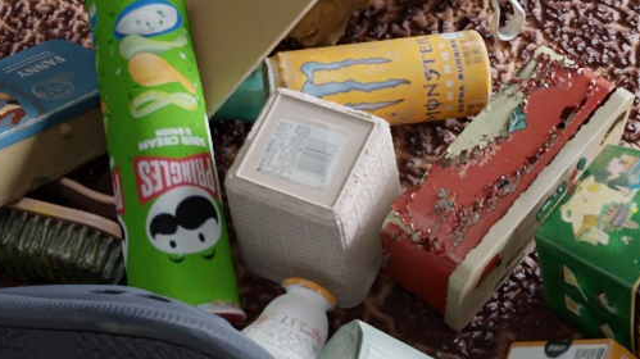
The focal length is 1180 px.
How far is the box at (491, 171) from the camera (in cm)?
72.8
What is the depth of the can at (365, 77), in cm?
79.0
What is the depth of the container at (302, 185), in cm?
73.8
